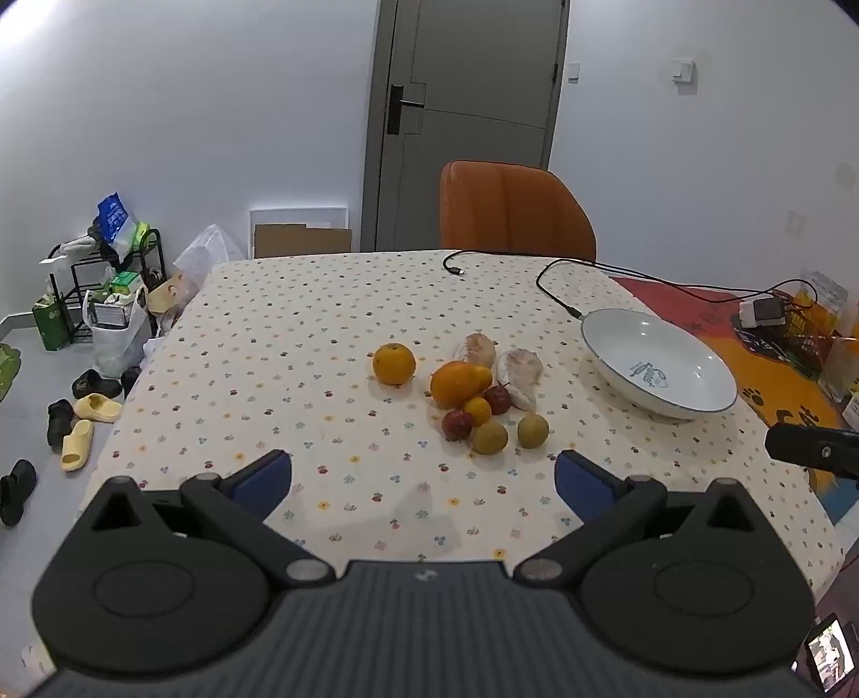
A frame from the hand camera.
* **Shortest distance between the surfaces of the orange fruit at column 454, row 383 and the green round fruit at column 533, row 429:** 46 millimeters
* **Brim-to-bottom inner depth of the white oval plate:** 34 millimeters
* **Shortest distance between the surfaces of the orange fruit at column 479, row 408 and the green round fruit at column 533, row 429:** 25 millimeters
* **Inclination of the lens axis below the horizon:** 32°
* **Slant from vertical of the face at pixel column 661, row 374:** 88°
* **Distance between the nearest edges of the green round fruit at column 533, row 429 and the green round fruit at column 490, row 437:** 15 millimeters
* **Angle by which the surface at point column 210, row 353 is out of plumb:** 90°
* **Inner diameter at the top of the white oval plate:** 198 millimeters
